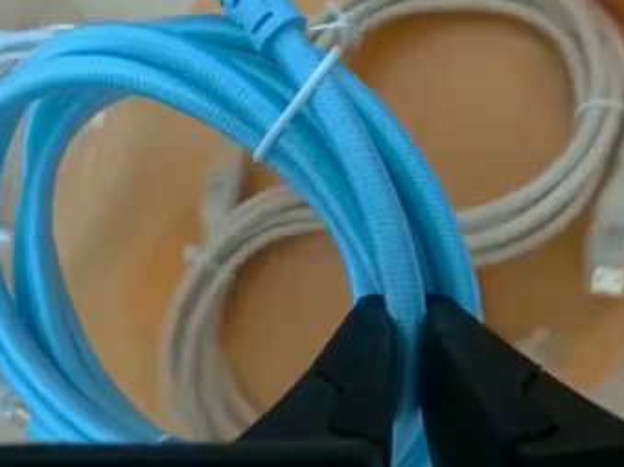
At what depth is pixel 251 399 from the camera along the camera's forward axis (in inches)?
10.22

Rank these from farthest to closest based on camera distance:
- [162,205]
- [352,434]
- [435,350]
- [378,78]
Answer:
[162,205]
[378,78]
[435,350]
[352,434]

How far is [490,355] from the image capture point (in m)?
0.079

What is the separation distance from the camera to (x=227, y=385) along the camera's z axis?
259 mm

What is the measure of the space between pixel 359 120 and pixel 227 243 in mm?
161

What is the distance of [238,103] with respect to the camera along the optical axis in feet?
0.356

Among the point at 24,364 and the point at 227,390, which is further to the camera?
the point at 227,390

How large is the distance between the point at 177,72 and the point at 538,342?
0.168m

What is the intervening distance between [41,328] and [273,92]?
8.6cm

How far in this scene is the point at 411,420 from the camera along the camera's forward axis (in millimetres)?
96

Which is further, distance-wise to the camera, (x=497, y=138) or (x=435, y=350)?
(x=497, y=138)

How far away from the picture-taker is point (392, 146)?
10.6 centimetres

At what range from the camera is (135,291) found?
295 mm

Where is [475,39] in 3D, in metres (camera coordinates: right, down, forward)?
(0.068, -0.081, 0.242)

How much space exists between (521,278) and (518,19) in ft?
0.344

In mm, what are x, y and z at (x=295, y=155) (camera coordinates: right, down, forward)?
(-3, -14, 107)

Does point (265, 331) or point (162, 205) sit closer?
point (265, 331)

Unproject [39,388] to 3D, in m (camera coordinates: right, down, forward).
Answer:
(-0.063, 0.036, 0.142)

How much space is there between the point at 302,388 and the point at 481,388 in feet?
0.068

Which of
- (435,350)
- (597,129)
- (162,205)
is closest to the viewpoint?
(435,350)

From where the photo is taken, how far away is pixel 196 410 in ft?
0.818

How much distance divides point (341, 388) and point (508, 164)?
0.184 metres

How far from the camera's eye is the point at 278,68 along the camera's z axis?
0.111 m
